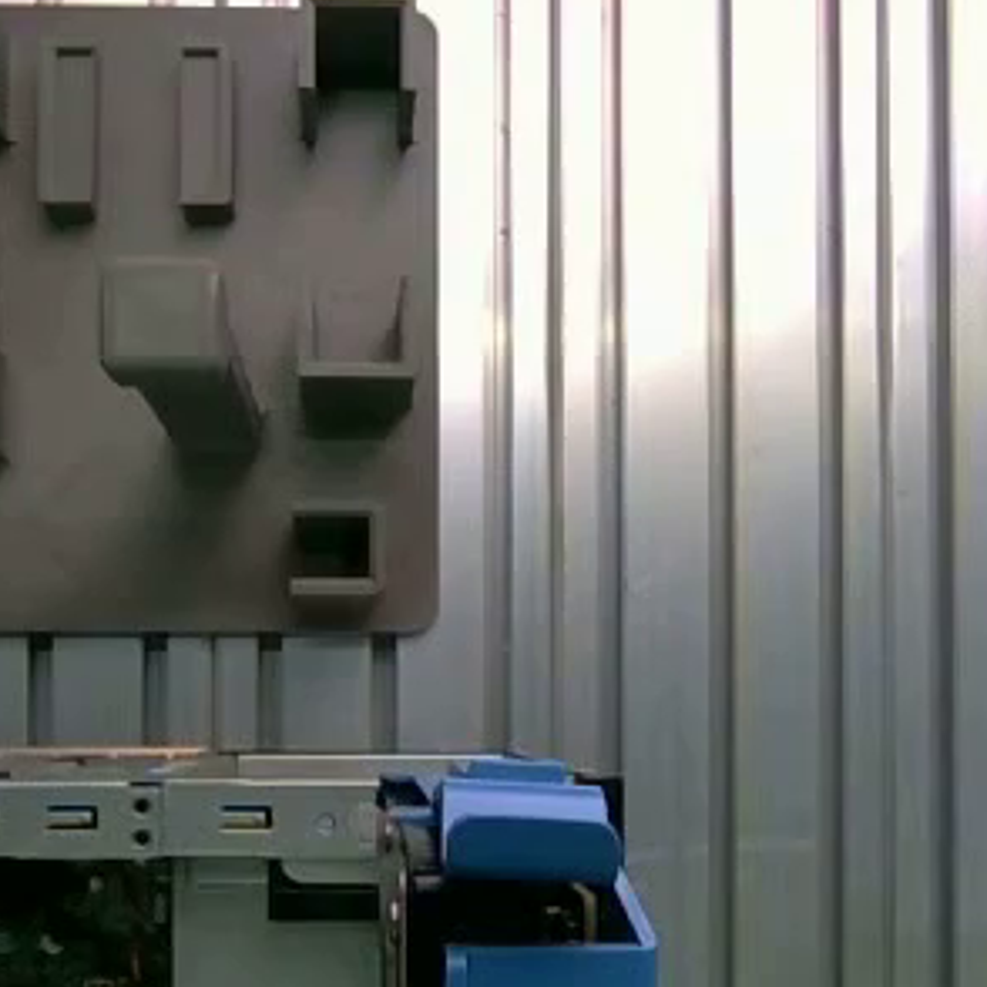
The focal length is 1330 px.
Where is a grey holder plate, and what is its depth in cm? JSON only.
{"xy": [132, 344], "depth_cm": 31.8}
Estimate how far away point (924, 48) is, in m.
0.477
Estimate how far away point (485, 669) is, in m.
0.467
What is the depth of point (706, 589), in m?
0.470
